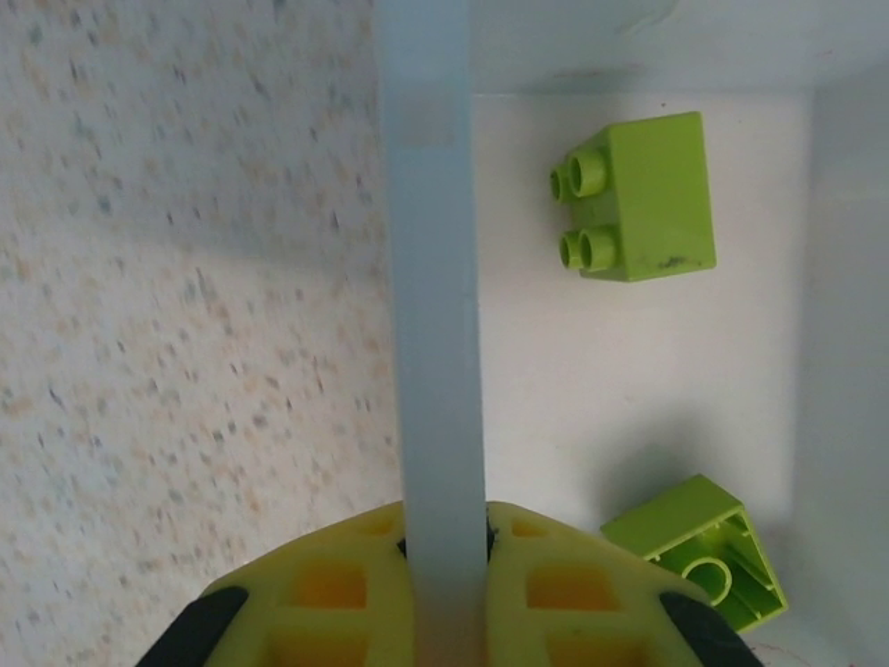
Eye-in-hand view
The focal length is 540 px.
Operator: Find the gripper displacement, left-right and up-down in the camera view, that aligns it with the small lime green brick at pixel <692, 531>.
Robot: Right by 5.7cm, then down by 2.7cm.
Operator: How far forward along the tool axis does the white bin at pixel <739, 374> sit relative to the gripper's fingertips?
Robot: About 5.7cm.
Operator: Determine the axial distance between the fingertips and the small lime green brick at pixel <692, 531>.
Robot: About 2.6cm.
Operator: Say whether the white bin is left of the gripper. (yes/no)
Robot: No.
